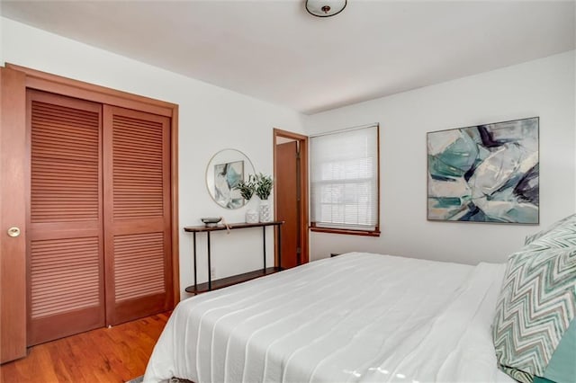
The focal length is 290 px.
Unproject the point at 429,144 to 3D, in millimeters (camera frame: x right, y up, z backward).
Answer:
(1612, 537, -3260)

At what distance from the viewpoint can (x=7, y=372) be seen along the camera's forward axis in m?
1.89

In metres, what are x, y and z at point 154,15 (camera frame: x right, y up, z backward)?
(-0.94, 1.23, -2.01)

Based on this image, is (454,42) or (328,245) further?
(328,245)

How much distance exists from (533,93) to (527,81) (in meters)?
0.13

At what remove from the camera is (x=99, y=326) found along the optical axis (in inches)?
99.4

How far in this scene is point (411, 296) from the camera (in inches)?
61.2

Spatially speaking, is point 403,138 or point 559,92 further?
point 403,138

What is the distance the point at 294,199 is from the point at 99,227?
2.73 m

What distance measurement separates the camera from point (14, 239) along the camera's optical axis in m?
2.01

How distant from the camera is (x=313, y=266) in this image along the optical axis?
86.5 inches

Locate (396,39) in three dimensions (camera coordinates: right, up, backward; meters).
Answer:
(0.87, 1.22, -2.30)

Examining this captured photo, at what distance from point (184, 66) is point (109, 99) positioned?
75 centimetres

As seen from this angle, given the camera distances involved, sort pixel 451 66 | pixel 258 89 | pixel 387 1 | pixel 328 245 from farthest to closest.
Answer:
pixel 328 245 > pixel 258 89 > pixel 451 66 > pixel 387 1

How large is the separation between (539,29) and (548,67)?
0.64m

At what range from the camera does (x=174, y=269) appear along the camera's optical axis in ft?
9.70

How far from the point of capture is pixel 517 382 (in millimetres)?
828

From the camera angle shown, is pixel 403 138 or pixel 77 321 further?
pixel 403 138

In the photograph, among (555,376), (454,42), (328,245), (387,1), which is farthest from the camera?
(328,245)

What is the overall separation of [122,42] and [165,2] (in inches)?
29.2

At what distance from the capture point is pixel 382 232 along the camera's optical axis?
363cm

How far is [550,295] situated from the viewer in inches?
32.8

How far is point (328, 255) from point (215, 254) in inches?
67.3
